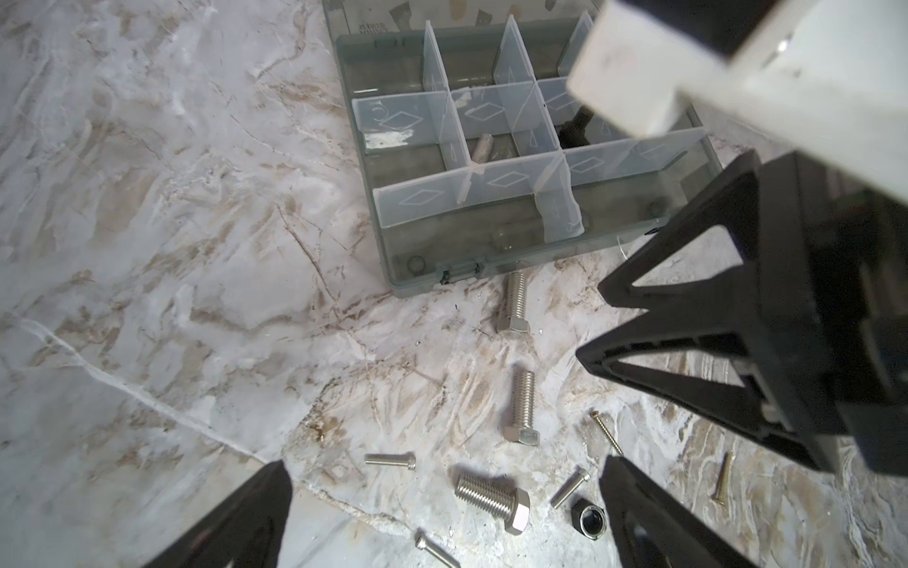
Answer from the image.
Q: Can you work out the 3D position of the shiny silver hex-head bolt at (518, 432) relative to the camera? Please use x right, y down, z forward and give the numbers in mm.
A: (49, 88, 225)
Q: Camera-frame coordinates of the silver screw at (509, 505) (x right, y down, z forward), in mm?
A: (42, 132, 220)
